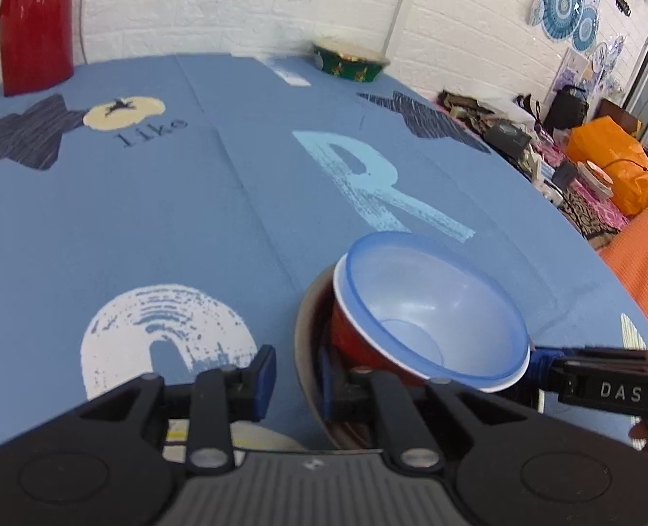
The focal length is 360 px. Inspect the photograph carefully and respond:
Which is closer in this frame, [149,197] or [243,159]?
[149,197]

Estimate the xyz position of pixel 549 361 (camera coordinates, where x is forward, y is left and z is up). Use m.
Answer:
(0.153, -0.116, -0.050)

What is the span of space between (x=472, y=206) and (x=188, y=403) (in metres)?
0.370

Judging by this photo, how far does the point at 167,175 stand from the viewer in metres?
0.290

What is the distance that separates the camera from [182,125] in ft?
1.171

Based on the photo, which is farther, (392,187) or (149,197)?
(392,187)

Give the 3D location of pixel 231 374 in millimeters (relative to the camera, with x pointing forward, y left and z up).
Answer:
(102, 28, -34)

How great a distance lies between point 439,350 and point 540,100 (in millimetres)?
1413

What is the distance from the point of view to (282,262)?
0.250 m

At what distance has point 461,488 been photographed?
0.159 feet

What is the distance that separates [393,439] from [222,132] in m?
0.368

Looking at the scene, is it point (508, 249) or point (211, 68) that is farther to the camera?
point (211, 68)

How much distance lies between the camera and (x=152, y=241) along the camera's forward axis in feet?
0.768

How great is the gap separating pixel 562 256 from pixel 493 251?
0.127m

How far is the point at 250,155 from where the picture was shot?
0.339 m

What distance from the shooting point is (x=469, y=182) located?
0.421 metres

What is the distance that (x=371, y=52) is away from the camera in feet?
2.169
